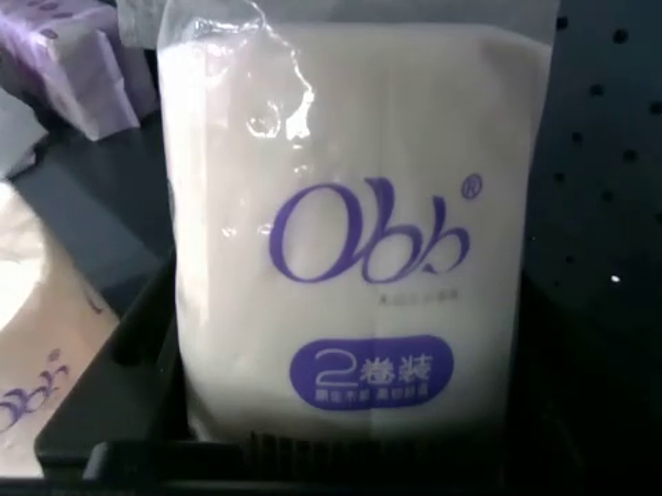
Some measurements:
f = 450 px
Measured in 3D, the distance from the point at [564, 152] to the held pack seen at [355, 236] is 10.4 inches.
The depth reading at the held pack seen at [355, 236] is 2.6 inches.
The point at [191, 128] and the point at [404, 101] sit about 1.3 inches from each other.
